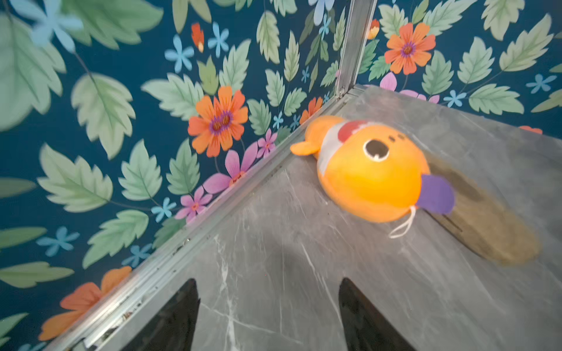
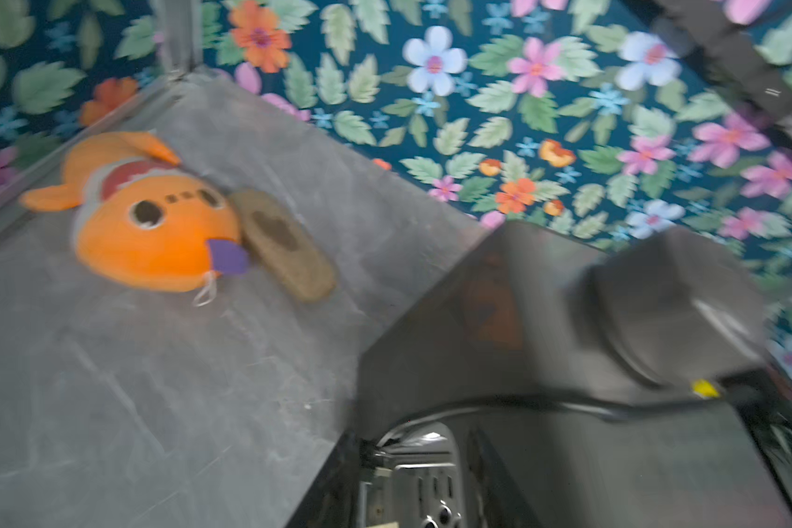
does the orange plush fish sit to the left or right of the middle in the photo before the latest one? right
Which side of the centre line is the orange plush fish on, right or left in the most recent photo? left
